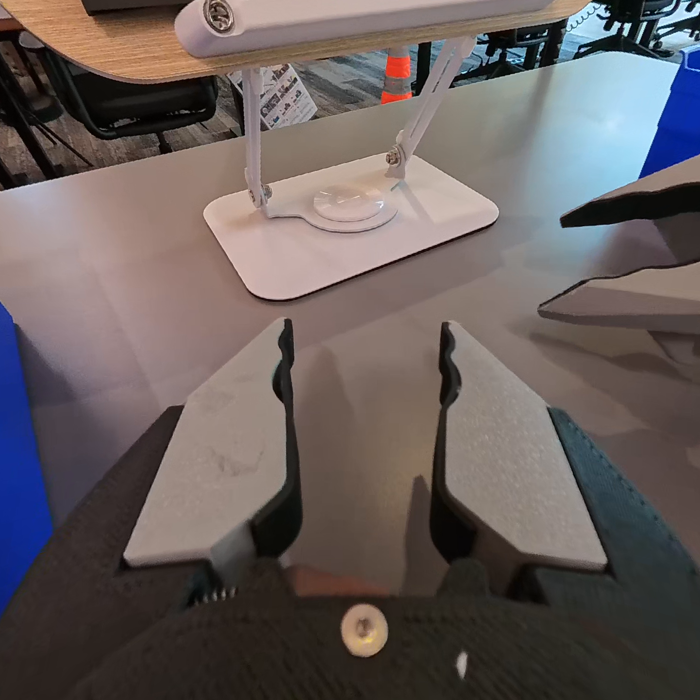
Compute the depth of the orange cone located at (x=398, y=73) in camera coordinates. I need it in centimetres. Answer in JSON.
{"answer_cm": 162.0}
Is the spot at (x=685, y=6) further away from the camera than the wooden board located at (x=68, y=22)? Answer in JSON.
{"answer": true}
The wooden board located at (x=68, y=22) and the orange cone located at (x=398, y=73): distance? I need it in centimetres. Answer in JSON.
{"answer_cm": 180.1}
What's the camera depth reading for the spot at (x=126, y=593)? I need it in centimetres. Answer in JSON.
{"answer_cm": 5.8}
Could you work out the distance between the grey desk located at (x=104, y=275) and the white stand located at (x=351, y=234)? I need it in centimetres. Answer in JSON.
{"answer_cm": 19.1}
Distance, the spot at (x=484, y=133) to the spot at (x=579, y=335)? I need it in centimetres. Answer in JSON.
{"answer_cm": 32.9}
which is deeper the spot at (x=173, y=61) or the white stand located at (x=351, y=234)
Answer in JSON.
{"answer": "white stand located at (x=351, y=234)"}
